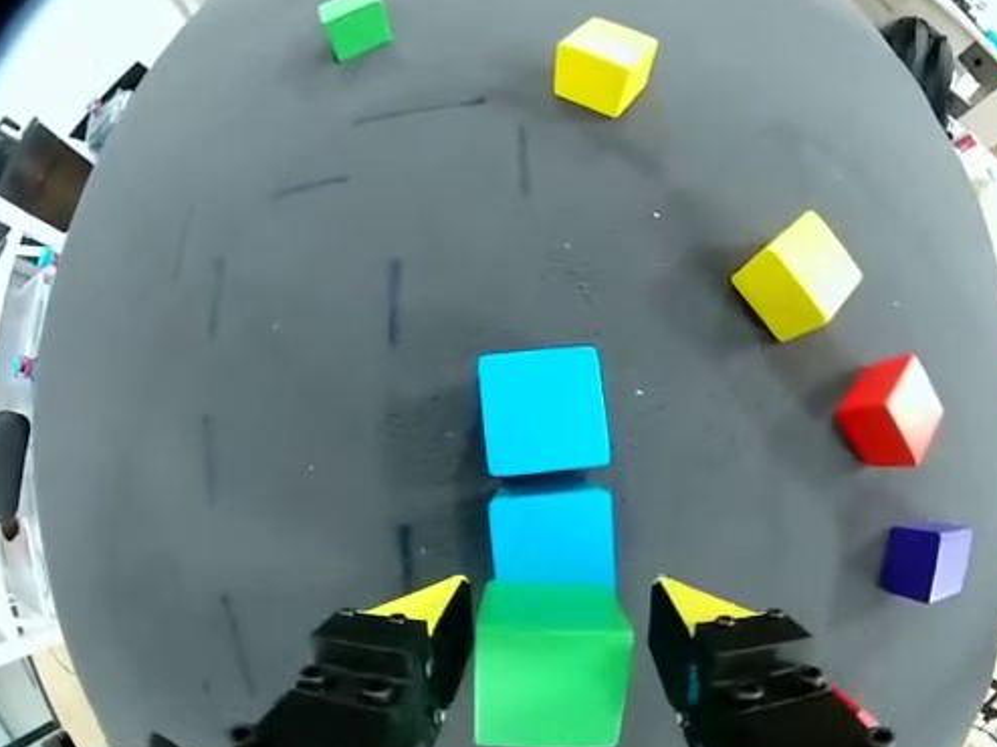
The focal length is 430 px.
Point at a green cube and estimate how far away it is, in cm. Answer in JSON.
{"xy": [551, 647], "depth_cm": 7.1}
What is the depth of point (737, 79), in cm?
15.3
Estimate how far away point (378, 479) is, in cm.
12.7
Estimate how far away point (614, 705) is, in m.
0.071
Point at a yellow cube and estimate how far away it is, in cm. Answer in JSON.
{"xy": [798, 281], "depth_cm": 11.1}
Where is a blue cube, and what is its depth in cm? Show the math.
Pixel: (543, 394)
Edges: (537, 351), (550, 471)
Apparent span = √((550 - 537)² + (471 - 351)²) = 121 px
Real span ≈ 3.0 cm
Distance from the camera = focal length · real span / apparent span = 430 · 3.0 / 121 = 10.7 cm
